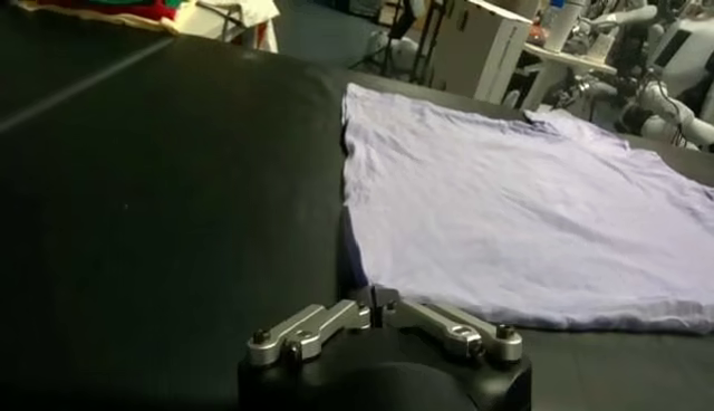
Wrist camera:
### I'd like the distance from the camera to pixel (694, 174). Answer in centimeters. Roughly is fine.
I'd say 60 cm.

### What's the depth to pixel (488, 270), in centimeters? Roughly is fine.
About 29 cm from the camera.

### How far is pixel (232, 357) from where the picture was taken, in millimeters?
191 mm.

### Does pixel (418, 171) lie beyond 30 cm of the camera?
yep

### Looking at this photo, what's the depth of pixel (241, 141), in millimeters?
The camera is 376 mm from pixel (241, 141).

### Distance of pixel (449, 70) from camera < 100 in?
yep

